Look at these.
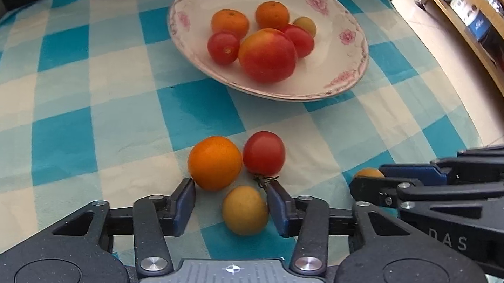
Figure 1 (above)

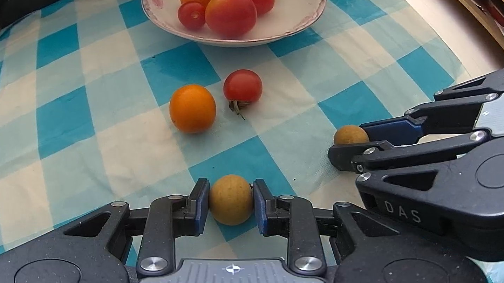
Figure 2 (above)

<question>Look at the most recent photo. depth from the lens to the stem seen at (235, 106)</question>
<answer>19 centimetres.</answer>
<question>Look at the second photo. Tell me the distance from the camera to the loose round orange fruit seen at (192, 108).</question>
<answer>It's about 17 centimetres away.</answer>
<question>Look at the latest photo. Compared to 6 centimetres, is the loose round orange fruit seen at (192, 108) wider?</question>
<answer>no</answer>
